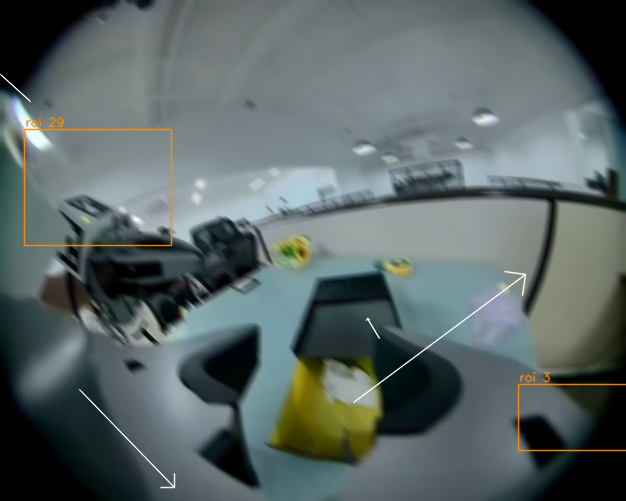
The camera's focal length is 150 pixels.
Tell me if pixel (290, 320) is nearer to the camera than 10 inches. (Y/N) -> N
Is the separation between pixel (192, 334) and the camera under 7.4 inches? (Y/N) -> N
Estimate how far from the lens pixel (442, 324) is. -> The range from the camera to pixel (442, 324) is 10.3 inches.
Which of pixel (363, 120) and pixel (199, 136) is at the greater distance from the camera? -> Out of pixel (363, 120) and pixel (199, 136), the one further from the camera is pixel (363, 120).
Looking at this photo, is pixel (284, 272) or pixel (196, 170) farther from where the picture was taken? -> Between pixel (284, 272) and pixel (196, 170), the greater distance from the camera belongs to pixel (196, 170).
